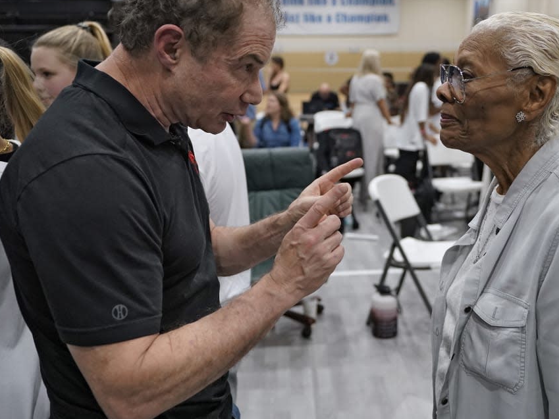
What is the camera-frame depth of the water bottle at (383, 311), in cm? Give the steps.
Edge pixels: (384, 285), (381, 339)
Actual span across the view: about 34.2 cm
Span in the image = sqrt((384 - 381)^2 + (339 - 285)^2) = 54 px
Focal length: about 530 px
Depth = focal length * actual span / span in the image = 530 * 34.2 / 54 = 335.7 cm
